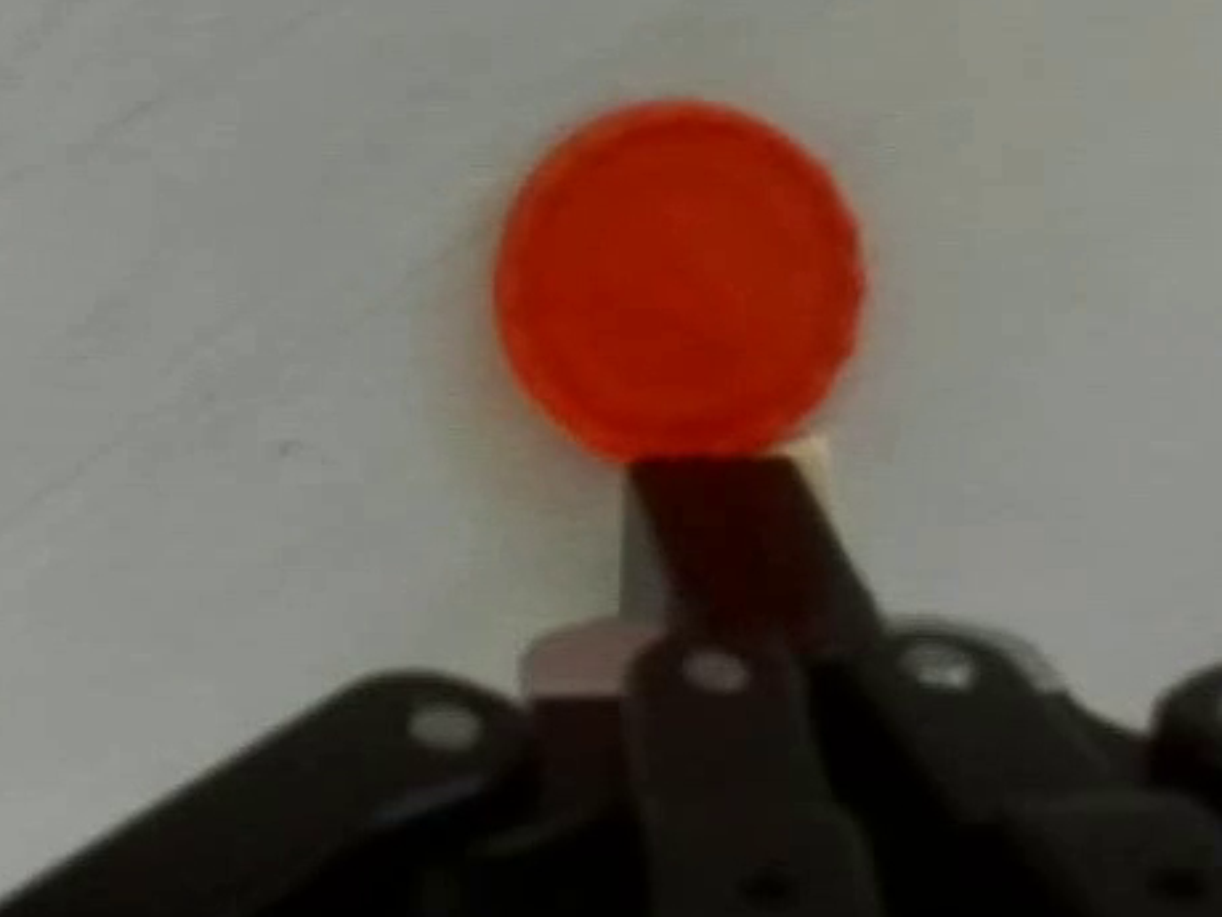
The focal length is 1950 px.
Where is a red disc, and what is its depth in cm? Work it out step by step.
Location: (676, 264)
Endpoints: (495, 280), (862, 280)
Apparent size = 862 − 495 = 367 px
Actual size ≈ 3.3 cm
Depth = focal length × actual size ÷ apparent size = 1950 × 3.3 ÷ 367 = 17.5 cm
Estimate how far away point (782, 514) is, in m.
0.154
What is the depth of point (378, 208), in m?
0.170
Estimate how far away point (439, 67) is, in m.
0.167
